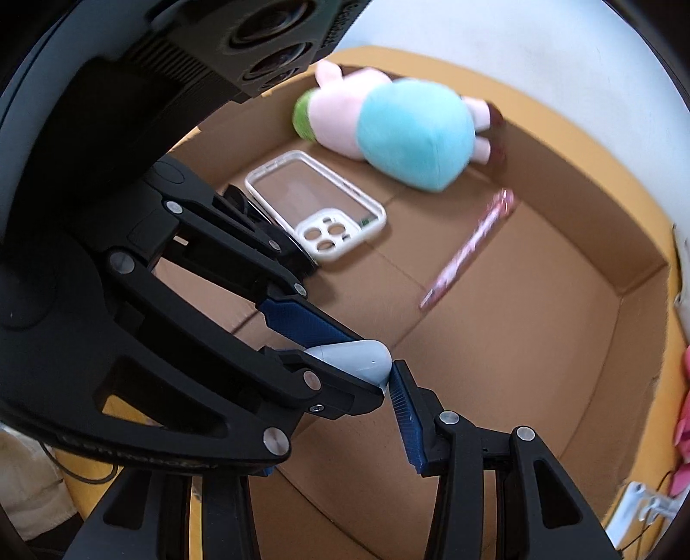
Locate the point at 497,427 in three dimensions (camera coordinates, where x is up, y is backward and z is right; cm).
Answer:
(-9.1, -14.4, 10.9)

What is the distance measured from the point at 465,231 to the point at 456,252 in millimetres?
27

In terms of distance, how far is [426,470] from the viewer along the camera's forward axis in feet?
0.21

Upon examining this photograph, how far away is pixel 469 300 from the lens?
0.19m

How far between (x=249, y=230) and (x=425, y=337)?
0.13 m

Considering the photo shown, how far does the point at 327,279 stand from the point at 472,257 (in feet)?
0.40

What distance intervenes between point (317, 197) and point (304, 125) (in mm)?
88

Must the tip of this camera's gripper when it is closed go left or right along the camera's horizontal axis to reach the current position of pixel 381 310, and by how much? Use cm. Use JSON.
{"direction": "right", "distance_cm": 2.8}

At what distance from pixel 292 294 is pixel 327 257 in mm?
98

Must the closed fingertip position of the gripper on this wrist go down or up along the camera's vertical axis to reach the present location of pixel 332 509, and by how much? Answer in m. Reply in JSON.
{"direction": "down", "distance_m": 0.104}

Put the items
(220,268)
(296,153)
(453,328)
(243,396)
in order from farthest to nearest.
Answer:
(296,153)
(453,328)
(220,268)
(243,396)

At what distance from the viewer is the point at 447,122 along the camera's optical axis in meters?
0.16

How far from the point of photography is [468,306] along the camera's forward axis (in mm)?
185

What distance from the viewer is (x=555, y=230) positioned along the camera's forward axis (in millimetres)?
207

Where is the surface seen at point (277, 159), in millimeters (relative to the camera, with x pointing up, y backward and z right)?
(156, -264, -71)

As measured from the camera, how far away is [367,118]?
0.19 m

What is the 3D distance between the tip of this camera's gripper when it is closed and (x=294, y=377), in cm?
6.0

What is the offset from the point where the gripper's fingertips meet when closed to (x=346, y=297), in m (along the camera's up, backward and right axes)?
(0.037, -0.068, 0.003)

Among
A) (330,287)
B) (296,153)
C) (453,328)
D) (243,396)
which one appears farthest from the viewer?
(296,153)

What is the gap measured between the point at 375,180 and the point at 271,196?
10.6 cm

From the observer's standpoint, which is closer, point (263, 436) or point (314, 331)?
point (263, 436)

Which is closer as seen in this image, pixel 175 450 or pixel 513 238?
pixel 175 450

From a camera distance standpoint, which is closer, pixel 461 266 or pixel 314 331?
pixel 314 331

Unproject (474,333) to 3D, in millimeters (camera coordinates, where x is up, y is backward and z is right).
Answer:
(-26, -176, 97)

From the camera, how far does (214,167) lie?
0.821ft

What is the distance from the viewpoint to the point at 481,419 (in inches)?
5.88

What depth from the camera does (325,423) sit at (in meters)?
0.16
